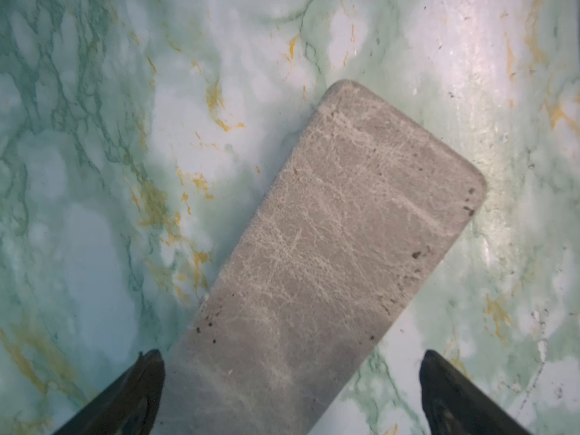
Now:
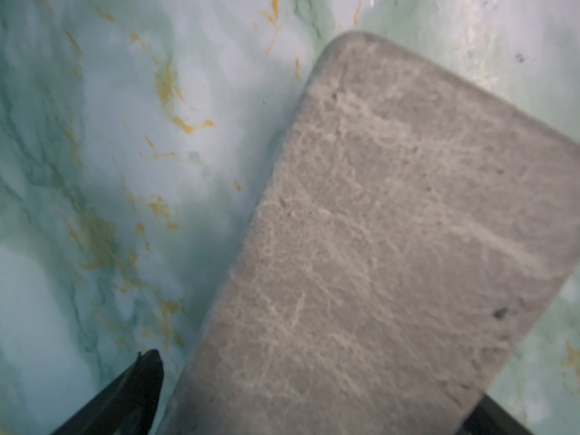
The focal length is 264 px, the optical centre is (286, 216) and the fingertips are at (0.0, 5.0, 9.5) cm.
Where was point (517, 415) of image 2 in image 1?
[452, 351]
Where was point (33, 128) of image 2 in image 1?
[115, 121]
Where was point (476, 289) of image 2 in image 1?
[403, 238]
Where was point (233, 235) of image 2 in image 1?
[252, 205]
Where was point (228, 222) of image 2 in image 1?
[249, 196]
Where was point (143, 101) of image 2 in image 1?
[196, 107]
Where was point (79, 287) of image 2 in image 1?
[134, 239]
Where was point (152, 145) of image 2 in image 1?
[199, 138]
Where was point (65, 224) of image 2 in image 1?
[129, 191]
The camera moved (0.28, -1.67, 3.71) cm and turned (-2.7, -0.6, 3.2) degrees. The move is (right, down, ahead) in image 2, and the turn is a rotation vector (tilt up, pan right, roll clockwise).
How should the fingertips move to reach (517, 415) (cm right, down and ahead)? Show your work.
Match in image 1: (452, 351)
Lens distortion: small
With the camera's turn undone = (452, 351) rotated by (2.7, 0.6, -3.2) degrees = (459, 327)
Shift in y = 327 - 415 = -88 px
Pixels from centre = 327 - 216 = 111 px
Depth = (focal length * move down - pixels from centre * move ahead) / shift = (264 * (-1.67) - 111 * 3.71) / (-88) = (-440.88 - 411.81) / (-88) = -852.69 / (-88) = 9.7 cm
Right of the camera ~ 8.5 cm
Down from the camera ~ 6.9 cm
From the fingertips = (right, down, depth) - fingertips = (8.5, 6.9, 9.7) - (0.0, 5.0, 9.5) = (8.5, 1.9, 0.2) cm
Is that point where the fingertips would close? no
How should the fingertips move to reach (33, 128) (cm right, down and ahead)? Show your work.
Match in image 1: (115, 121)
Lens distortion: small
With the camera's turn undone = (115, 121) rotated by (2.7, 0.6, -3.2) degrees = (111, 117)
Shift in x = 111 - 33 = 78 px
Pixels from centre = 111 - 286 = -175 px
Depth = (focal length * move right - pixels from centre * move ahead) / shift = (264 * 0.28 - (-175) * 3.71) / 78 = (73.92 - (-649.25)) / 78 = 723.17 / 78 = 9.3 cm
Right of the camera ~ -9.0 cm
Down from the camera ~ -2.9 cm
From the fingertips = (right, down, depth) - fingertips = (-9.0, -2.9, 9.3) - (0.0, 5.0, 9.5) = (-9.0, -7.9, -0.2) cm
Is that point where the fingertips would close? no
